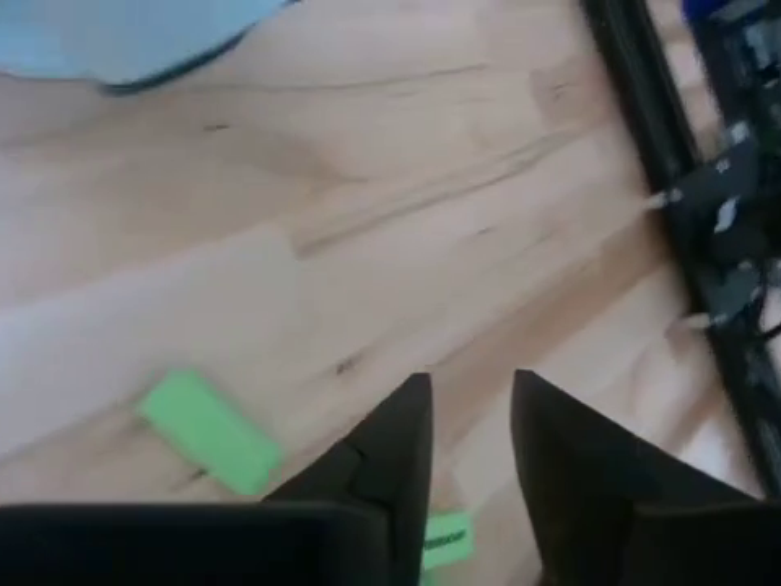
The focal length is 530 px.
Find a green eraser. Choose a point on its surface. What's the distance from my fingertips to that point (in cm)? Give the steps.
Where the fingertips would meet: at (477, 390), depth ≈ 11.0 cm
Green eraser: at (213, 437), depth ≈ 20.0 cm
Ahead = object depth - fingertip depth = 20.0 - 11.0 = 9.0 cm
Right of the fingertips ≈ -9.2 cm
Down from the fingertips ≈ 3.4 cm
Straight-line distance = sqrt(ahead^2 + right^2 + down^2) = sqrt(9.0^2 + (-9.2)^2 + 3.4^2) = 13.3 cm
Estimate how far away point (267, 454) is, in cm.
21.2
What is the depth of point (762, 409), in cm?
44.4
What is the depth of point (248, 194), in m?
0.229
